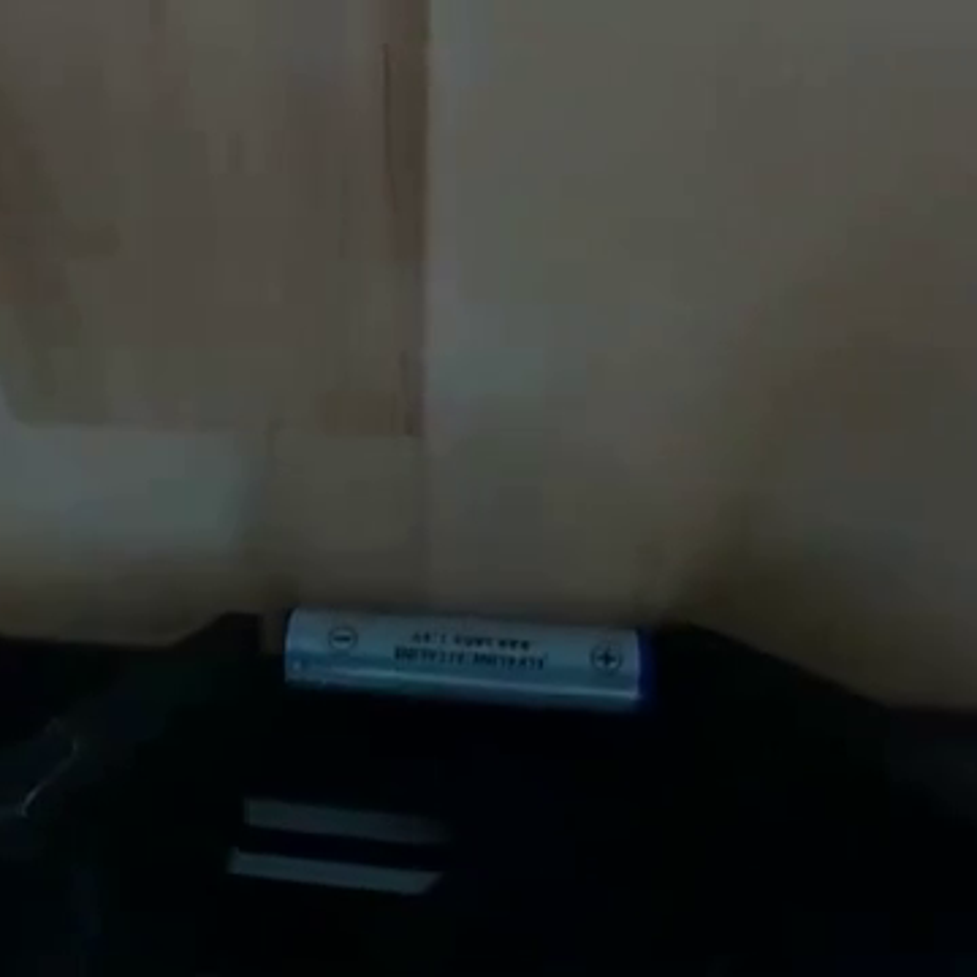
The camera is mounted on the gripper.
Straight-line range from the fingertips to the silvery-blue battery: 0.016 m.
